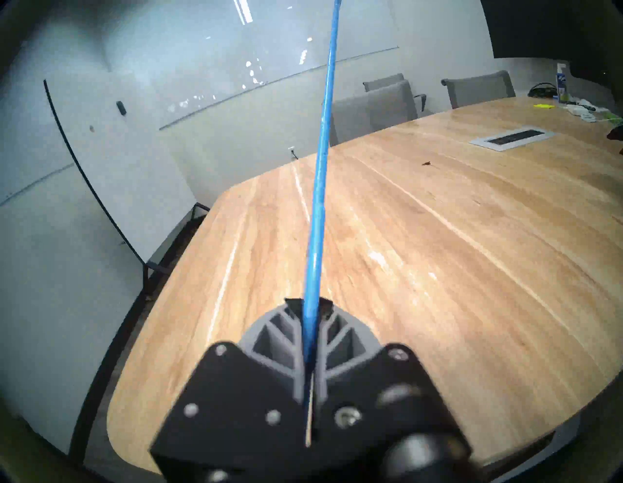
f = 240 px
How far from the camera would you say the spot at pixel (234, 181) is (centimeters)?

approximately 271.2cm

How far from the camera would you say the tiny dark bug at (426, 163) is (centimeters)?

approximately 53.8cm

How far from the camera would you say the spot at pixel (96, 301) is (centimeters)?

approximately 137.9cm

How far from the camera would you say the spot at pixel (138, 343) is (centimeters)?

approximately 32.3cm

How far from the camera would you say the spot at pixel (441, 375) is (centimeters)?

approximately 17.7cm

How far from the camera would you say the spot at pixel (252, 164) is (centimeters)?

approximately 263.6cm

